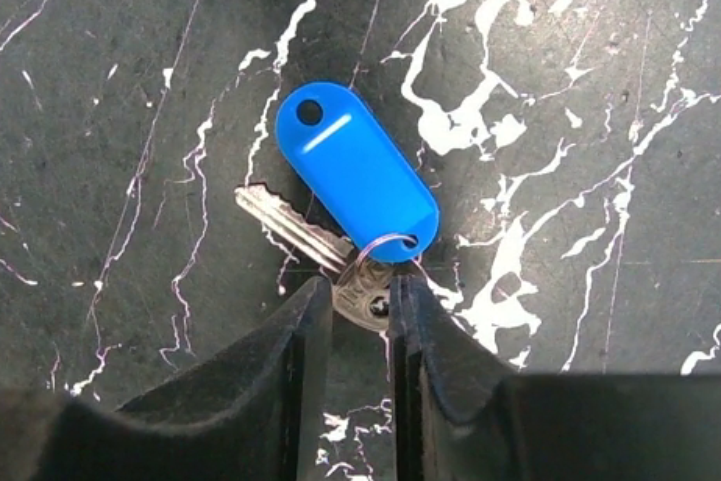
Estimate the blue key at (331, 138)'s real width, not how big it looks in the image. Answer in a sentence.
The width across the blue key at (331, 138) works out to 0.021 metres.
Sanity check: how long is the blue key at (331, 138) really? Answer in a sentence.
Measured end to end, the blue key at (331, 138) is approximately 0.046 metres.
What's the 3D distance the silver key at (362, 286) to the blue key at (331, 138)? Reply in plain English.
Straight-line distance, the silver key at (362, 286) to the blue key at (331, 138): 0.041 metres.
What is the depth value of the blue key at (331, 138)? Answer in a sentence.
The distance from the camera to the blue key at (331, 138) is 0.136 metres.
